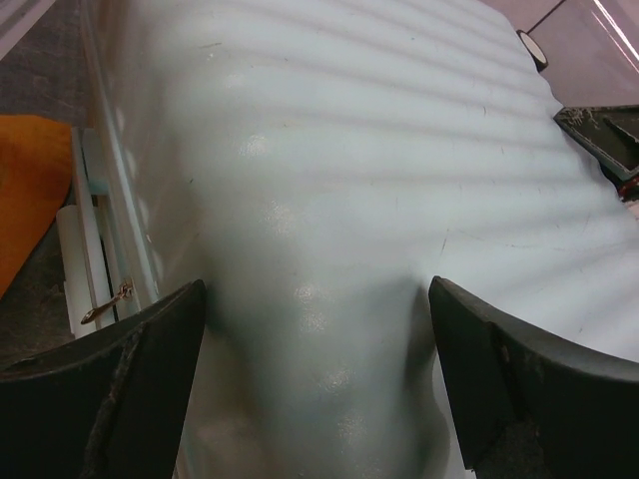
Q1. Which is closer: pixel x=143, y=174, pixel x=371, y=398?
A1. pixel x=371, y=398

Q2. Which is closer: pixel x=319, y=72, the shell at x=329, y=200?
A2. shell at x=329, y=200

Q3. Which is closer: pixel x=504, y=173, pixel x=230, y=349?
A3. pixel x=230, y=349

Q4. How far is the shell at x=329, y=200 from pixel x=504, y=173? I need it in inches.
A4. 6

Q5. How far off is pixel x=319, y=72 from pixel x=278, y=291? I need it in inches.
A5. 4

